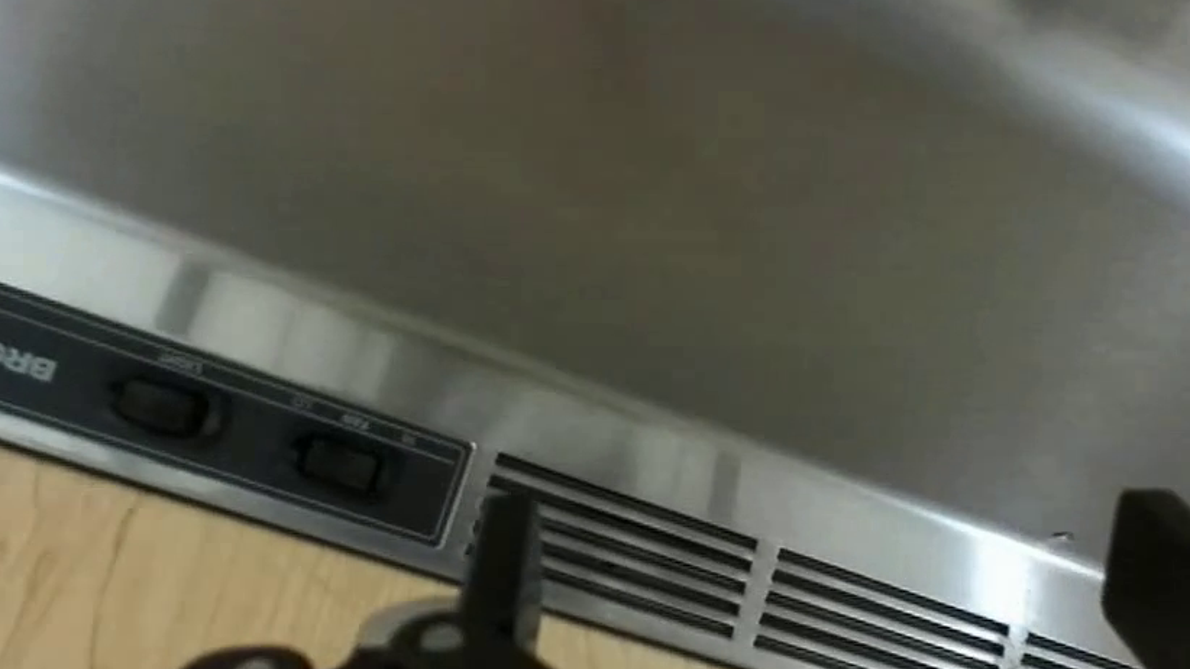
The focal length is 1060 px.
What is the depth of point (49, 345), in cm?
27.2
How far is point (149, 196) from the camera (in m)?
0.271
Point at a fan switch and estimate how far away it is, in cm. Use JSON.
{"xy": [338, 464], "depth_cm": 28.5}
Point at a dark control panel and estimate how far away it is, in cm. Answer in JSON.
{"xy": [261, 435], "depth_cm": 28.4}
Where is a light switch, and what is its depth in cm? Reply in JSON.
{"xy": [161, 409], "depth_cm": 27.6}
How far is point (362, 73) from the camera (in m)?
0.218
